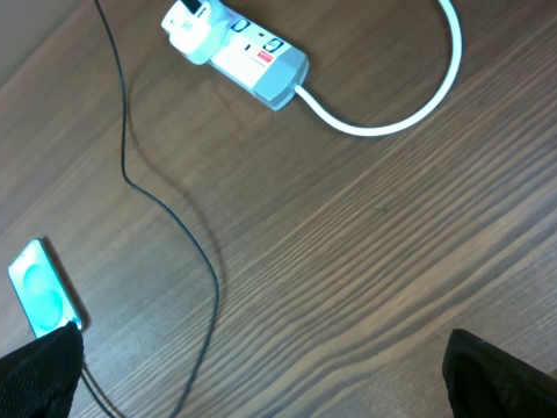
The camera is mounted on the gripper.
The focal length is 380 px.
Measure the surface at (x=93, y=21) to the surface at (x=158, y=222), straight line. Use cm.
Around 35.2 centimetres
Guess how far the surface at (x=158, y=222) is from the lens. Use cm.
Around 43.4 centimetres
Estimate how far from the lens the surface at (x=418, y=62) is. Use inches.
Around 14.8 inches
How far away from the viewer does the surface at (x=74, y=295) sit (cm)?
Around 45.1 centimetres
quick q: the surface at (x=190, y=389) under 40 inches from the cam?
Yep
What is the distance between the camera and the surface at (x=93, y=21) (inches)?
Around 21.8 inches
